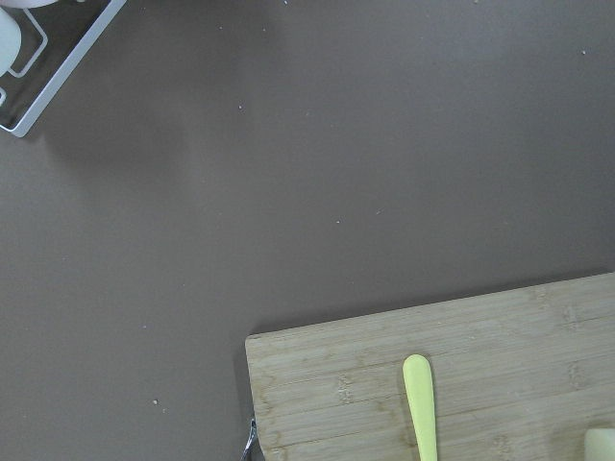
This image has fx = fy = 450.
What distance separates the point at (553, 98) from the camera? 419 mm.
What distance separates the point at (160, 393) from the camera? 357 mm.
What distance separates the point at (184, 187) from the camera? 385 mm.
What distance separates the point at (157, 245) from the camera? 376 mm.
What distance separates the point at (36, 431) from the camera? 348 mm.
